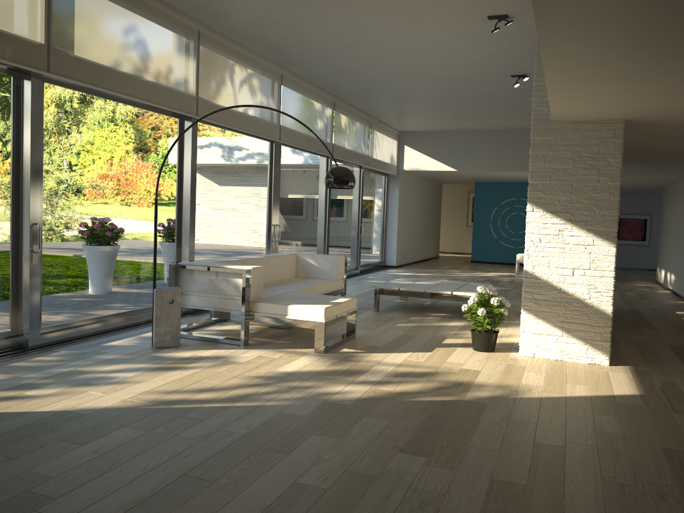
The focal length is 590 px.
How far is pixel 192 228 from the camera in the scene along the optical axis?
6.22 meters

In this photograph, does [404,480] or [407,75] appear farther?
[407,75]

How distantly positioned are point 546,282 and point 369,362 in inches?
63.6

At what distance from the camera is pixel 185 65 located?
19.4ft

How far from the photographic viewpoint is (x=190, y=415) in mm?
3228

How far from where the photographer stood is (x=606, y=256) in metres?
4.70

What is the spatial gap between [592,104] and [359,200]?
7458 millimetres

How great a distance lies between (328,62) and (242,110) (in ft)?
4.41

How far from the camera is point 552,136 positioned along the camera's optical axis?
4.82 m

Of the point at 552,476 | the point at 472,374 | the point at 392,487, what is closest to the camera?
the point at 392,487

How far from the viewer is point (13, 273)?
448 centimetres

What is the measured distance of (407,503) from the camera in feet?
7.59

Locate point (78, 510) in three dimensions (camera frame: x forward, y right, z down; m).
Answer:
(2.17, -0.96, 0.96)

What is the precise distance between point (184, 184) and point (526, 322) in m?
3.64

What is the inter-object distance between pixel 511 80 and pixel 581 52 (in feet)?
17.9

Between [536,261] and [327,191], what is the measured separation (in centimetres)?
519

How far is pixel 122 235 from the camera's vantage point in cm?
543

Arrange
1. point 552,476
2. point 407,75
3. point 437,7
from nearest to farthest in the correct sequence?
1. point 552,476
2. point 437,7
3. point 407,75

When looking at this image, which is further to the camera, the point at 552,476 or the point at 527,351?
the point at 527,351

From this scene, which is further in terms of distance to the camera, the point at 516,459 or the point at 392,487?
the point at 516,459

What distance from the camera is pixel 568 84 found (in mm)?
3552

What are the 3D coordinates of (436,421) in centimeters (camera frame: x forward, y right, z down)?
(327, 52, 96)

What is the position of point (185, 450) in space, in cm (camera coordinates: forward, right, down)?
(275, -73, 94)
